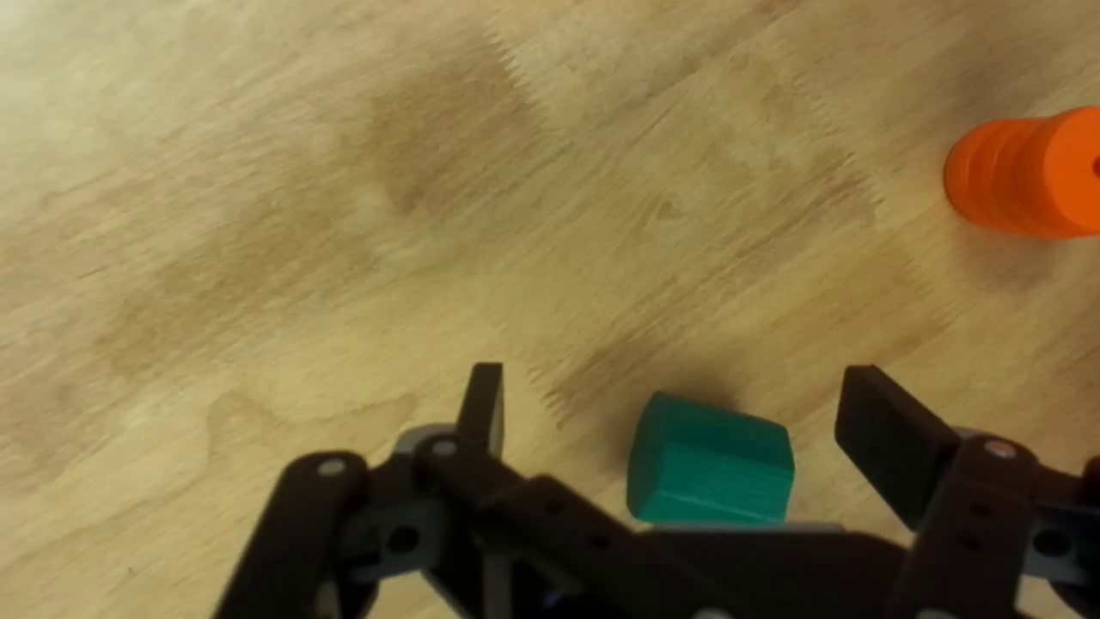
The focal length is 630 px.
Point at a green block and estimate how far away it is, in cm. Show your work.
Position in the image: (713, 464)
Opposite edges: (629, 456), (794, 477)
Apparent size = √((794 - 629)² + (477 - 456)²) = 166 px
Real size ≈ 5.0 cm
Distance from the camera = focal length · real size / apparent size = 630 · 5.0 / 166 = 19.0 cm
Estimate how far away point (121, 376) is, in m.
0.197
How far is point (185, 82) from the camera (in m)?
0.199
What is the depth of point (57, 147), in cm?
19.6
